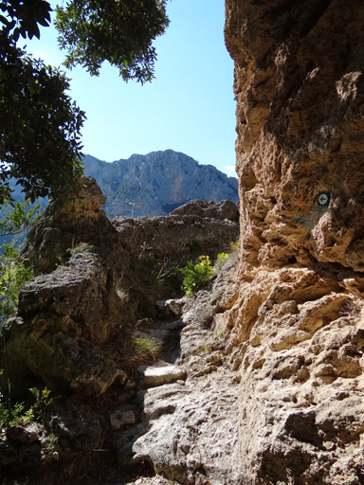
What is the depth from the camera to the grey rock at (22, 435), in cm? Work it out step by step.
Edges: (6, 432), (38, 438)
Actual span parallel to the image plane ≈ 32.7 cm
Apparent span = √((38 - 6)² + (438 - 432)²) = 33 px
Focal length ≈ 310 px
Depth = focal length · actual span / apparent span = 310 · 32.7 / 33 = 307.2 cm
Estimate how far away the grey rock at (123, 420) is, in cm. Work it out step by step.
Edges: (109, 420), (135, 420)
Actual span parallel to the image plane ≈ 31.1 cm
Apparent span = 135 - 109 = 26 px
Depth = focal length · actual span / apparent span = 310 · 31.1 / 26 = 370.8 cm
